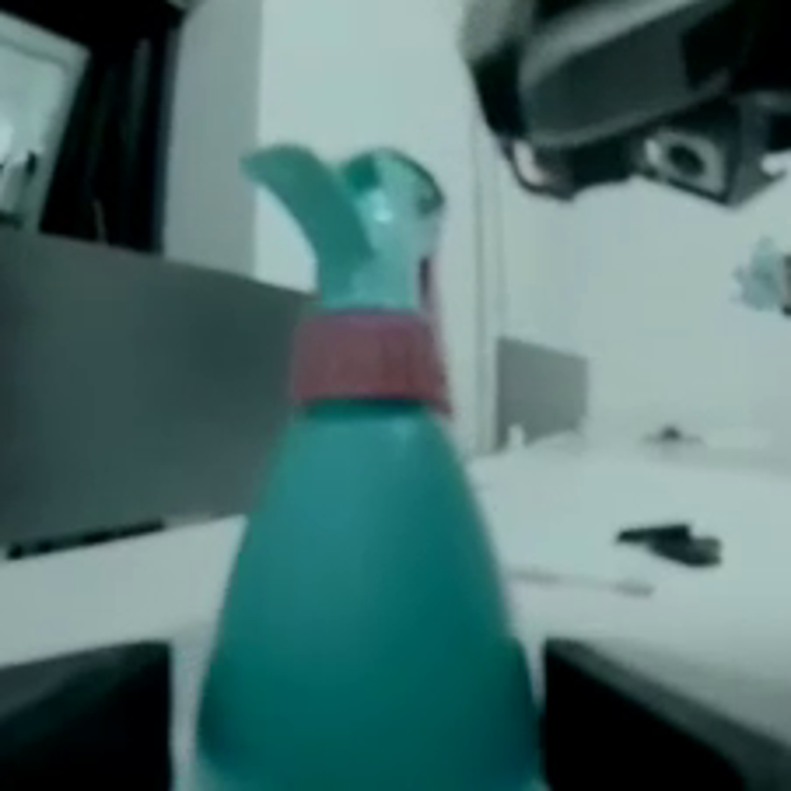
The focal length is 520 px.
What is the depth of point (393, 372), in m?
0.088
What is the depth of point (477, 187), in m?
1.676
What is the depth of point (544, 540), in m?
0.455
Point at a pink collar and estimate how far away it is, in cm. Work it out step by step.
Position in the image: (369, 355)
Endpoints: (296, 356), (440, 363)
Span in the image = sqrt((440 - 296)**2 + (363 - 356)**2) = 144 px
Physical span ~ 2.5 cm
Depth = focal length * physical span / span in the image = 520 * 2.5 / 144 = 9.0 cm
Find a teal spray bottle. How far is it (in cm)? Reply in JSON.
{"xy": [358, 754], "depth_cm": 6.7}
